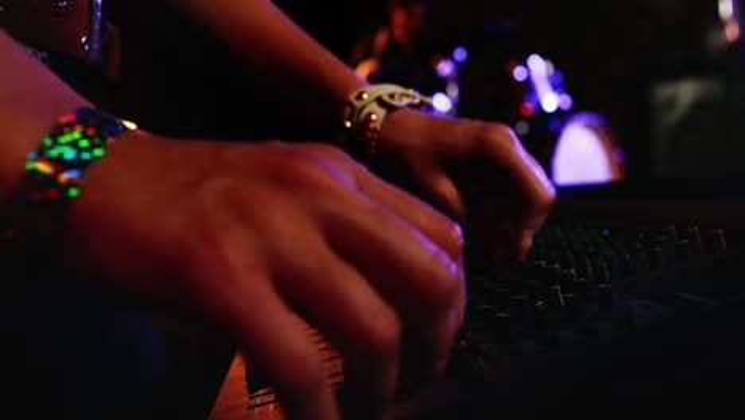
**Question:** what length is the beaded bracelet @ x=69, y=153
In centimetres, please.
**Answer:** 6.0 cm

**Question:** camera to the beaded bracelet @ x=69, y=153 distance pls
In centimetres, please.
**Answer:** 31.3 cm

